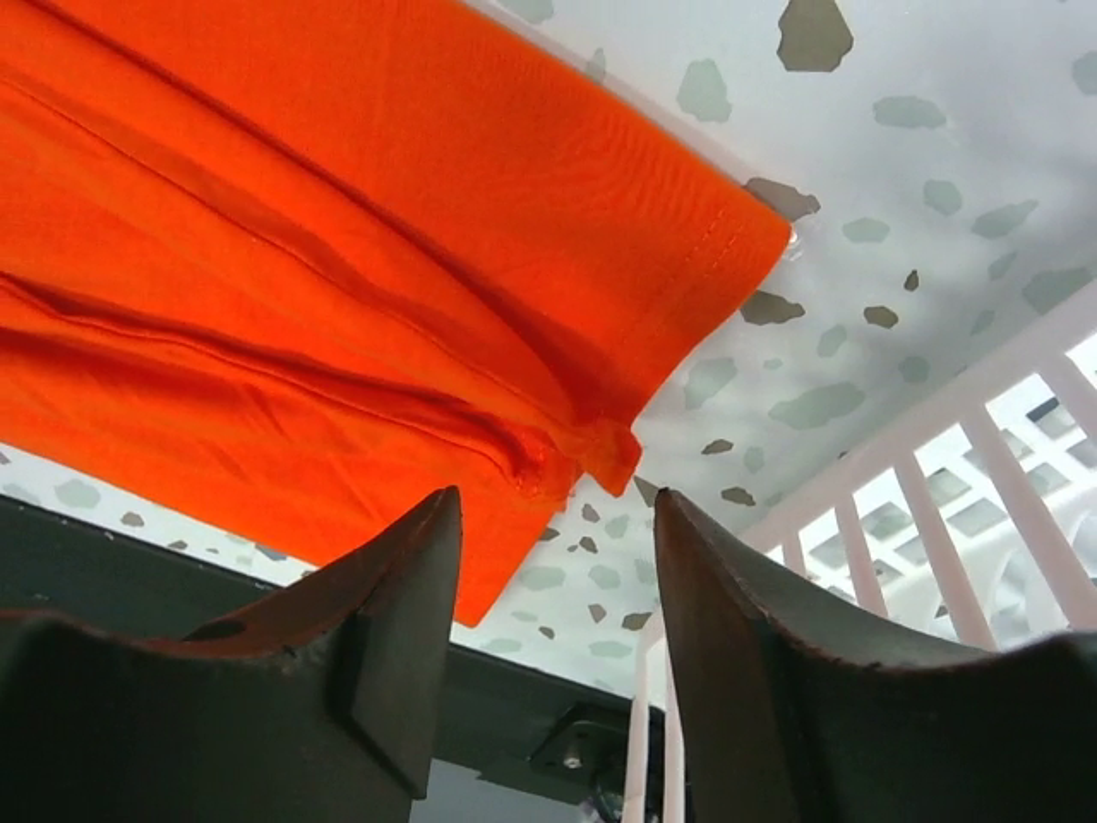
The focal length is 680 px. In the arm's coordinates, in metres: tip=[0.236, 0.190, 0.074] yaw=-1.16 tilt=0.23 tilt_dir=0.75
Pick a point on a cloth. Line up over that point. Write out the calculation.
Cloth: at (321, 283)
Going straight down, the gripper lands at: (574, 350)
Error right in the image ≈ -0.070 m
Error up in the image ≈ 0.023 m
Image right, in the arm's axes = (cos(yaw), sin(yaw)) = (cos(-1.16), sin(-1.16)) = (0.399, -0.917)
Image up, in the arm's axes = (-sin(yaw), cos(yaw)) = (0.917, 0.399)
Move = error right * image right + error up * image up = -0.070 * (0.399, -0.917) + 0.023 * (0.917, 0.399) = (-0.007, 0.073) m
Goal = tip + move = (0.236, 0.190) + (-0.007, 0.073) = (0.229, 0.263) m
Distance to move = sqrt((-0.007)^2 + 0.073^2) = 0.073 m
Lined up before moving (within 0.02 m)? 0.073 >= 0.02, so no
